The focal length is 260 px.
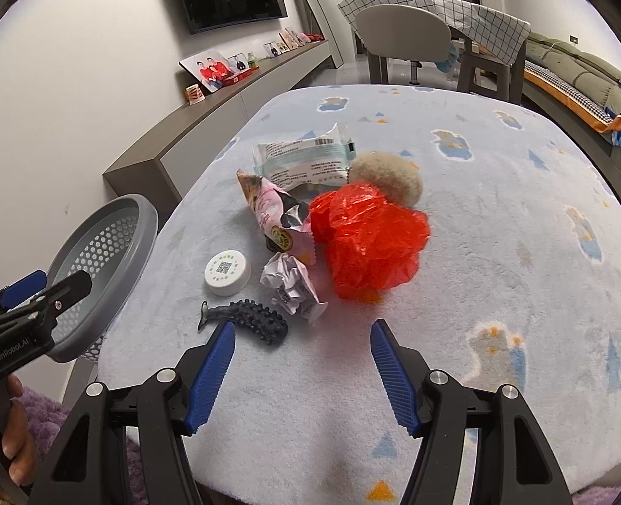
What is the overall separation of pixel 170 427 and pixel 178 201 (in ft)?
2.557

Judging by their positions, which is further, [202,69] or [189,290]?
[202,69]

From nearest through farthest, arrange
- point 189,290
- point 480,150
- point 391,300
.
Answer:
1. point 391,300
2. point 189,290
3. point 480,150

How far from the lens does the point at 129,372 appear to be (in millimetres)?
164

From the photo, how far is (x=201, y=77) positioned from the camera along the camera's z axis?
919 mm

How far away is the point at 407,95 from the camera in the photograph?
430 millimetres

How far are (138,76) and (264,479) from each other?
4.046ft

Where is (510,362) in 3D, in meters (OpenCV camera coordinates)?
(0.139, 0.073, 0.127)

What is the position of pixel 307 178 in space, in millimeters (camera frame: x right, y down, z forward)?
(-3, -73, 249)

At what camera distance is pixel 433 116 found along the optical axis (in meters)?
0.358

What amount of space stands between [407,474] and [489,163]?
33.8cm

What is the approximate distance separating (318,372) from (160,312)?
148 mm

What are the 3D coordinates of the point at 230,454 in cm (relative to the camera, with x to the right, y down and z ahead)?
(-5.0, 12.7, 12.2)

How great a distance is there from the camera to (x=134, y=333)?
7.40 inches

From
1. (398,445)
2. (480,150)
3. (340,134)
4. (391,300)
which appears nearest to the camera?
(398,445)

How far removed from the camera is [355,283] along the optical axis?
151mm

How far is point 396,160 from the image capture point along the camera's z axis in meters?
0.187

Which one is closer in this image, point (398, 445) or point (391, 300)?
point (398, 445)

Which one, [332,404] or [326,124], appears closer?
[332,404]

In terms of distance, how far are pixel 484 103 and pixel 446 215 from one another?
42.5cm

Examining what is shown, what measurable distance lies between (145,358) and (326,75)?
115.30 inches

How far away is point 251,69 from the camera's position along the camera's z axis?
3.863 feet

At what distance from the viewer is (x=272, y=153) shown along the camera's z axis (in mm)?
257
